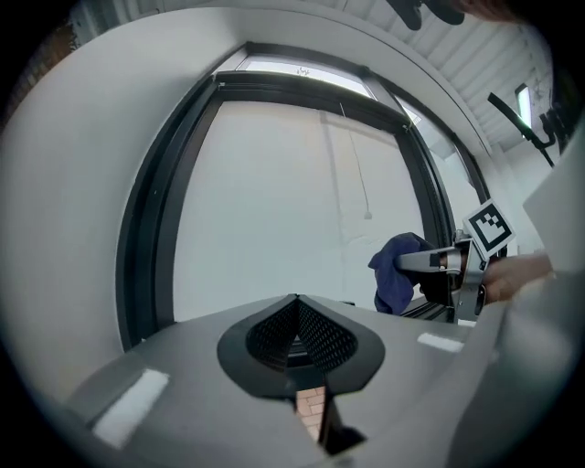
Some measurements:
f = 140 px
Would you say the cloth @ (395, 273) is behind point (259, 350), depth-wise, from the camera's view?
Yes.
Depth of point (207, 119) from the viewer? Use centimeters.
29.9 centimeters.
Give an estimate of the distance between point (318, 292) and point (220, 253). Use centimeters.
22.3 centimeters.
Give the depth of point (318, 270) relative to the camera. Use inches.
11.5 inches.
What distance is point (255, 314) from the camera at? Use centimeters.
7.5 centimeters.
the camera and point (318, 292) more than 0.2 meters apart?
Yes.
